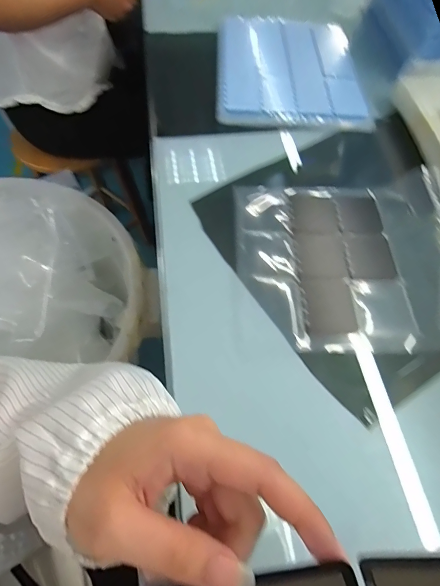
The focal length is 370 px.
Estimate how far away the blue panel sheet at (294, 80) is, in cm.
55.3
